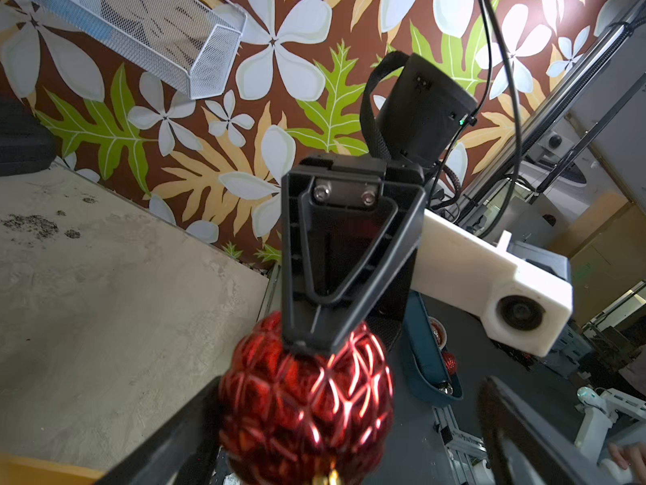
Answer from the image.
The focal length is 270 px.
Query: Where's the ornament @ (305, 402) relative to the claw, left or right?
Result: left
